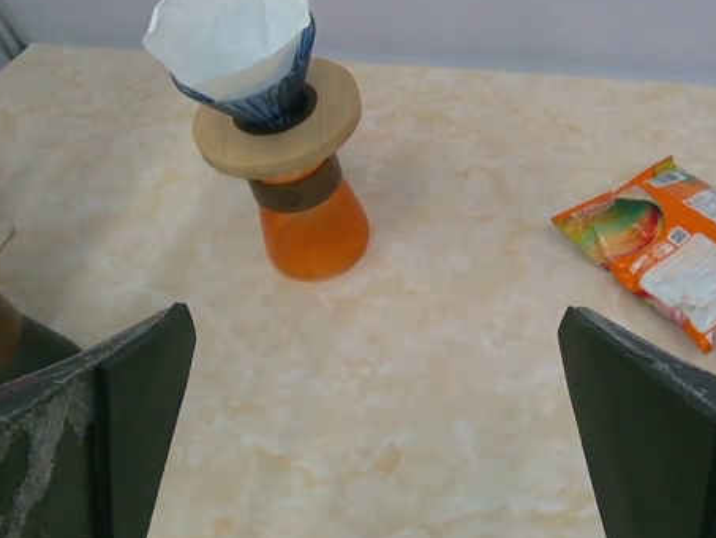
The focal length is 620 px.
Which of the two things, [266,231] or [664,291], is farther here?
[266,231]

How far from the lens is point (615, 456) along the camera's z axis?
0.376 feet

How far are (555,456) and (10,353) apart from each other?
0.369 meters

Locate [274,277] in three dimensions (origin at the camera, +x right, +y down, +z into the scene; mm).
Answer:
(-69, 7, 524)

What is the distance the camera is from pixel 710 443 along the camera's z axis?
81 mm

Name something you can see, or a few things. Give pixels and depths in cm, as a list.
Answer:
- orange snack packet (700, 249): 41.7 cm
- orange carafe (316, 236): 48.2 cm

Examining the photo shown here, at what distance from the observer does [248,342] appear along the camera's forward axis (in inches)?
19.21

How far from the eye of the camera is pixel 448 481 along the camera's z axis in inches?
15.49

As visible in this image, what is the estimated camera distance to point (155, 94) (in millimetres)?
734

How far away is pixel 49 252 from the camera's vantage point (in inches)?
23.49

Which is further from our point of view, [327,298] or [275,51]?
[327,298]

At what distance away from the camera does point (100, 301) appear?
0.545m

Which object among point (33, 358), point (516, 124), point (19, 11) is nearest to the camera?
point (33, 358)

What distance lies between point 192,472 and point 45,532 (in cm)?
36.5

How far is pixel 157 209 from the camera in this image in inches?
23.79

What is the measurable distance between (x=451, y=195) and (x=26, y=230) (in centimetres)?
41.8

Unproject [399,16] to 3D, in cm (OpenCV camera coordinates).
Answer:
(4.4, -27.0, 64.8)

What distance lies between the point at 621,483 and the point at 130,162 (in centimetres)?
63.6
